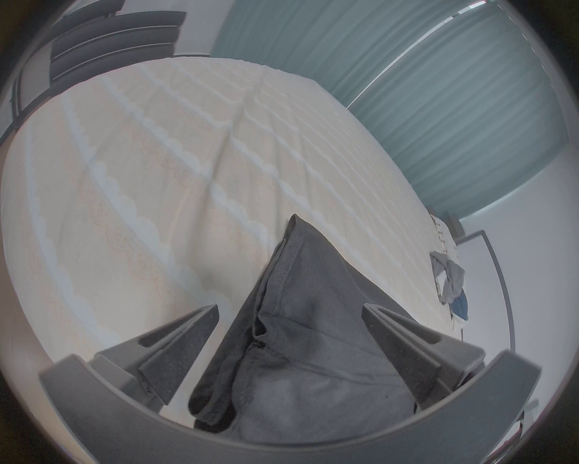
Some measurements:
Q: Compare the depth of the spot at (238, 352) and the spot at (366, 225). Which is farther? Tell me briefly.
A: The spot at (366, 225), I'd say.
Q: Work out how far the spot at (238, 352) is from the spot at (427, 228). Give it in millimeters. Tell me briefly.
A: About 1072 millimeters, straight-line.
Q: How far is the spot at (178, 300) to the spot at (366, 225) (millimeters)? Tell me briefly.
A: About 298 millimeters, straight-line.
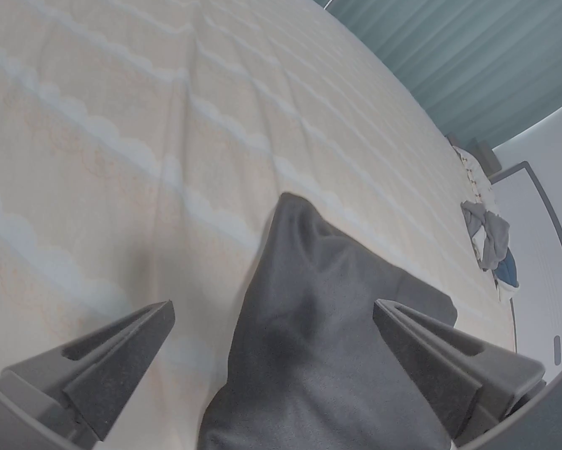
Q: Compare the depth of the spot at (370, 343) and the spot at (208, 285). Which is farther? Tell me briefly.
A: The spot at (370, 343), I'd say.
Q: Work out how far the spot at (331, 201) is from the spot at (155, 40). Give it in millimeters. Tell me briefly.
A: About 230 millimeters, straight-line.
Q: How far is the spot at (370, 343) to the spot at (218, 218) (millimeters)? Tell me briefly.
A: About 148 millimeters, straight-line.
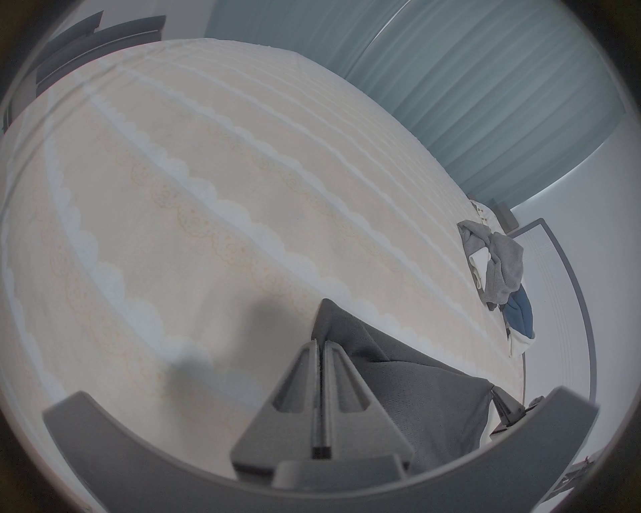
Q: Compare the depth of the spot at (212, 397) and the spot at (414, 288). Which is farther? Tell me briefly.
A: The spot at (414, 288), I'd say.
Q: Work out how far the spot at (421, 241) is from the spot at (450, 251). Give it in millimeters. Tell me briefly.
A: About 113 millimeters, straight-line.
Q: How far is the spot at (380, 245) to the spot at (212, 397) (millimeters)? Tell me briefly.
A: About 169 millimeters, straight-line.
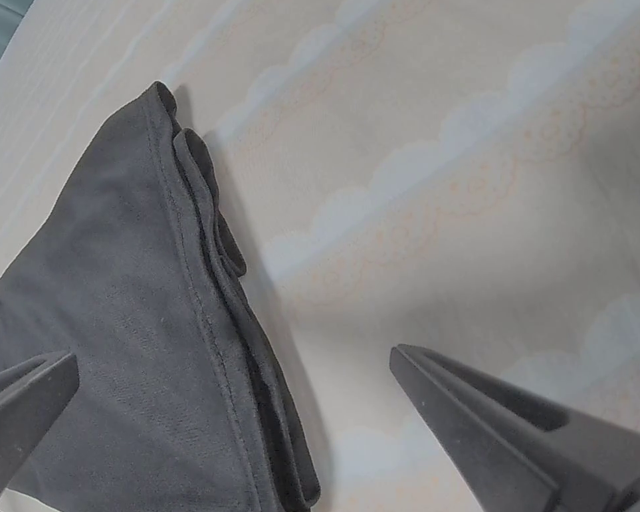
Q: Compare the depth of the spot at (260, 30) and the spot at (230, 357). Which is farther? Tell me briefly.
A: The spot at (260, 30), I'd say.
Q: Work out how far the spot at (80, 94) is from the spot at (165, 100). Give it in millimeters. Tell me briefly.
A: About 190 millimeters, straight-line.
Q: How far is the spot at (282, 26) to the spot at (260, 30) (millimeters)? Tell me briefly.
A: About 16 millimeters, straight-line.
